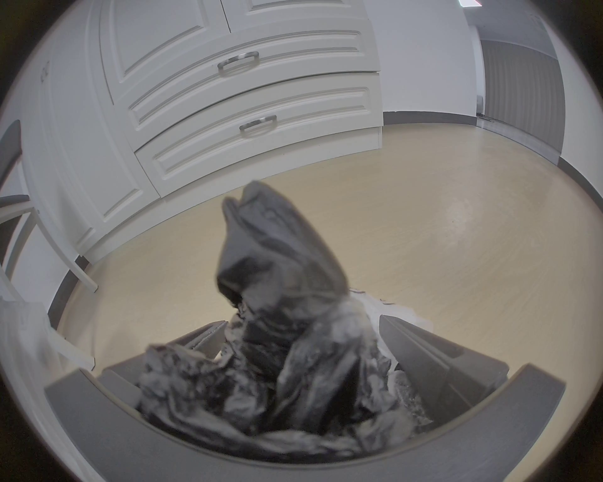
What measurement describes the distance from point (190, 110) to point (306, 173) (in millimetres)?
378

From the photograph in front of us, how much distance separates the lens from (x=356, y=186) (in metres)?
0.335

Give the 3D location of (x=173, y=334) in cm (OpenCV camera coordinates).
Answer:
(-17.9, 13.1, 17.1)

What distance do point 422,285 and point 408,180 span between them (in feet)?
0.881

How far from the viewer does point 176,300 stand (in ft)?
0.708

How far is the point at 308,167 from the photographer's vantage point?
49.1 centimetres

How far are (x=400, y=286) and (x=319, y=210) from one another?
0.192 meters

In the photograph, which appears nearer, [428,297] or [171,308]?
[428,297]

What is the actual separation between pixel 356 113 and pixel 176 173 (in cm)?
59.3

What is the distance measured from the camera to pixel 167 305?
0.211m

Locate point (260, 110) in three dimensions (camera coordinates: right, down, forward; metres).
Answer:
(-0.110, -0.358, 0.365)

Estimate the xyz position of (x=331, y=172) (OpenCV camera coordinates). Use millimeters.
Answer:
(83, -190, 425)

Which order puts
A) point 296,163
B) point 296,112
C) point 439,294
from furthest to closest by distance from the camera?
point 296,163, point 296,112, point 439,294

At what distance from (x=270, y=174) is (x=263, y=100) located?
226mm

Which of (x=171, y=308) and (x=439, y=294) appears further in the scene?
(x=171, y=308)

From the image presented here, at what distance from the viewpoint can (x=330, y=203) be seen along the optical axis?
307 millimetres

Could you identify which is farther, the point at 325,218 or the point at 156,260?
the point at 156,260

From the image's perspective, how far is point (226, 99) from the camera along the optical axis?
32.3cm

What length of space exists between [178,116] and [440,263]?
645 millimetres

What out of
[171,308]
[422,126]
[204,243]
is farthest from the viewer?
[422,126]

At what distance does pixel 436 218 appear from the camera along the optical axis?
0.213 m

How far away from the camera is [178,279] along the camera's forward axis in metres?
0.251

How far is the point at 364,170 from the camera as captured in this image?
0.387m
